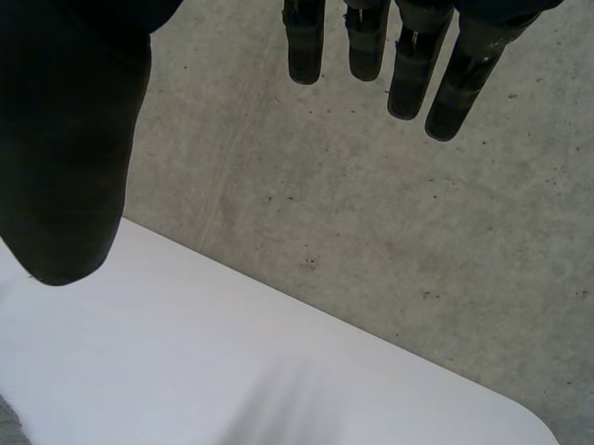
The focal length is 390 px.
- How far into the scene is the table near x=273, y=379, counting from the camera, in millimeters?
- About 479 mm from the camera.
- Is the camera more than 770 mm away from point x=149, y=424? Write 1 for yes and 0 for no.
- 0
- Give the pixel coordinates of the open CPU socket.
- The camera can't see the open CPU socket from here.
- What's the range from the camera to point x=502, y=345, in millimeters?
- 642 mm from the camera.
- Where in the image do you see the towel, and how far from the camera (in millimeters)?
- I can't see the towel here.
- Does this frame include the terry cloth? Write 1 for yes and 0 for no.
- 0
